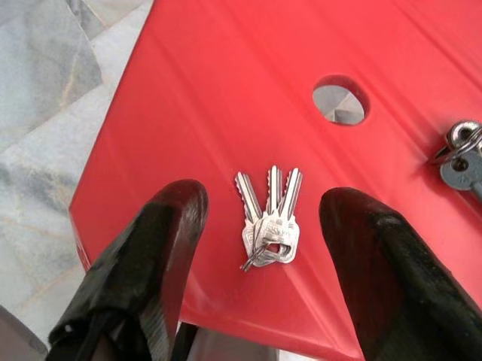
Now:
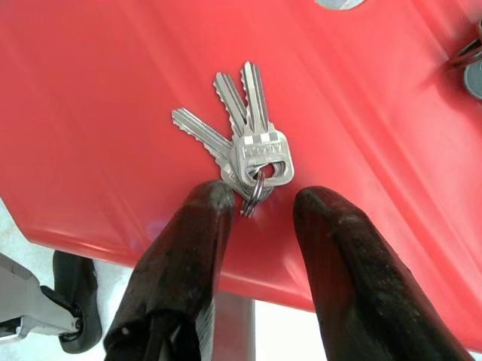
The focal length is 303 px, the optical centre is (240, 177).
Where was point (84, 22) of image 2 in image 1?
[162, 118]
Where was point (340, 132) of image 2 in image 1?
hidden
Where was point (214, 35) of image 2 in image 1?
[250, 128]
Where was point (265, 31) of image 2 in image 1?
[286, 125]
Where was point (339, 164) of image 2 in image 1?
hidden
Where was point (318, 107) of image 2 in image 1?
[325, 177]
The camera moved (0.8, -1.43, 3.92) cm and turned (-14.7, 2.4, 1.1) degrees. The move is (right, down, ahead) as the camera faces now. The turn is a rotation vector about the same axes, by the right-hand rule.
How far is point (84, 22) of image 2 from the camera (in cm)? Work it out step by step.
In image 1: (162, 118)
Lens distortion: small
With the camera's turn undone = (162, 118) rotated by (14.7, -2.4, -1.1) degrees = (139, 32)
Disparity in x = 139 - 84 = 55 px
Pixels from centre = 139 - 240 = -101 px
Depth = (focal length * move right - pixels from centre * move ahead) / disparity = (303 * 0.8 - (-101) * 3.92) / 55 = (242.4 - (-395.92)) / 55 = 638.32 / 55 = 11.6 cm
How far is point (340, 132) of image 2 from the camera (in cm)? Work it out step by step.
In image 1: hidden, so can't triangulate
Depth by eye ≈ 11.6 cm
